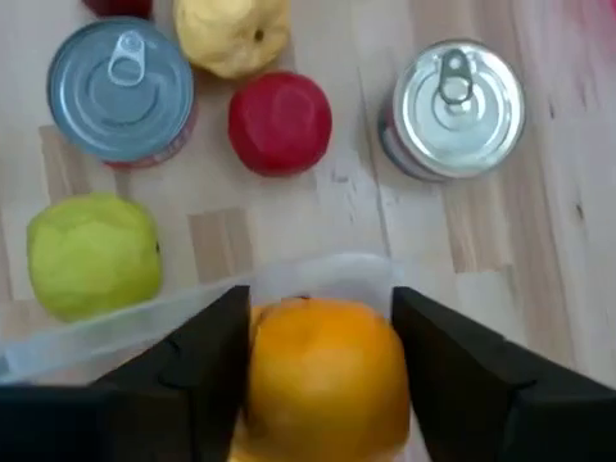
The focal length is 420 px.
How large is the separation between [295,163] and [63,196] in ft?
0.511

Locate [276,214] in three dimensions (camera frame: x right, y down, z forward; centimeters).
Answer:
(-2.2, -1.1, 28.6)

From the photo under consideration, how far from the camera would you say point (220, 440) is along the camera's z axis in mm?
75

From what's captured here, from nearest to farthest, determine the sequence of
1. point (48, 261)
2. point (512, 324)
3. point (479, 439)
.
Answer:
point (479, 439) < point (48, 261) < point (512, 324)

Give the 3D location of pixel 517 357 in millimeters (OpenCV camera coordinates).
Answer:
(34, 21, 70)

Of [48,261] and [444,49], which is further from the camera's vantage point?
[444,49]

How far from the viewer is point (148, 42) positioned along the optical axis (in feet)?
0.804

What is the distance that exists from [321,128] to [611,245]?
0.240 meters

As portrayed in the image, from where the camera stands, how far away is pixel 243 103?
23.4 cm

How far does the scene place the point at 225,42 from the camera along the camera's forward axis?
23.1 cm

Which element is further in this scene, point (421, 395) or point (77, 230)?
point (77, 230)

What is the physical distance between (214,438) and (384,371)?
0.119 ft

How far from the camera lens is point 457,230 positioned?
0.305 metres

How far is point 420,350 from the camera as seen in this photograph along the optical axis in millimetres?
89

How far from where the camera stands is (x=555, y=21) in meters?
0.318

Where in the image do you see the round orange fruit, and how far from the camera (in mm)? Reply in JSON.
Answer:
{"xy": [325, 376], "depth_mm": 83}

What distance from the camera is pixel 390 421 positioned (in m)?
0.086

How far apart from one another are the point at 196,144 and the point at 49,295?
131mm
